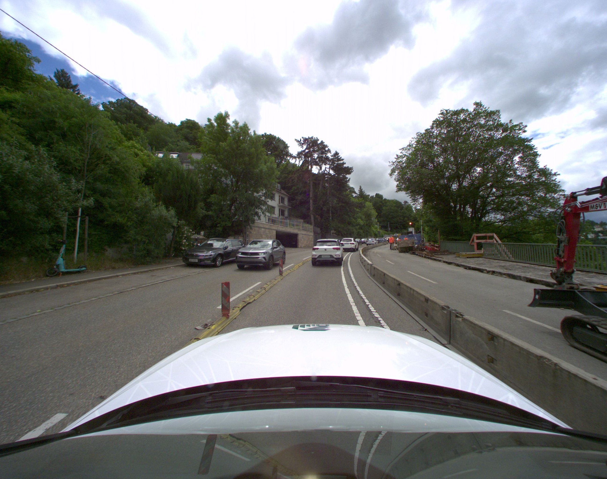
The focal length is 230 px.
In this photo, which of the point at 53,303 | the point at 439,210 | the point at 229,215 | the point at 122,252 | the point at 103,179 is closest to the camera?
the point at 53,303

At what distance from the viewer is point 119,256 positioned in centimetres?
1134

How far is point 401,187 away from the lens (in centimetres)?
2568

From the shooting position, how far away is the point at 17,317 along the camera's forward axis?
13.7 ft

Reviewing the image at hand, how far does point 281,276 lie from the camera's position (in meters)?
9.03

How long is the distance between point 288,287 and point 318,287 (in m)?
0.96

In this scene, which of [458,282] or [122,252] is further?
[122,252]

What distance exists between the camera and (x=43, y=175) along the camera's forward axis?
6.37m

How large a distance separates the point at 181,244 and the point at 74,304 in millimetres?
9660

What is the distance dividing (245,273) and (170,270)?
350cm

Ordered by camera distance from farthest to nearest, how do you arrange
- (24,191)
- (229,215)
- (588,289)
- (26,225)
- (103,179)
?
(229,215) > (103,179) > (26,225) > (24,191) > (588,289)

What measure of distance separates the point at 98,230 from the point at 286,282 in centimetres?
900

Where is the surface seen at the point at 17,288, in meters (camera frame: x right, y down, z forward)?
(-7.51, 1.28, 5.89)

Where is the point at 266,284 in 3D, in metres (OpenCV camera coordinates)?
(-1.35, 1.49, 7.43)

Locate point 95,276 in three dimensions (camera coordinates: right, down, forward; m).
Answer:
(-7.15, 1.27, 7.64)

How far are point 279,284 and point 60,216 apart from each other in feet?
24.4

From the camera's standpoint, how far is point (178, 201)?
13.2 m

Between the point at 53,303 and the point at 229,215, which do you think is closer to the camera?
the point at 53,303

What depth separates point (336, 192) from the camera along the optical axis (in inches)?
1736

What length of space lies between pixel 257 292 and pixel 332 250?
6796 mm

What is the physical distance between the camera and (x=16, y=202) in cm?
599

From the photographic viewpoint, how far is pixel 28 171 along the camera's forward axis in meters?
5.89

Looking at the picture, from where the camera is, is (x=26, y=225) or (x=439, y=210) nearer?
(x=26, y=225)
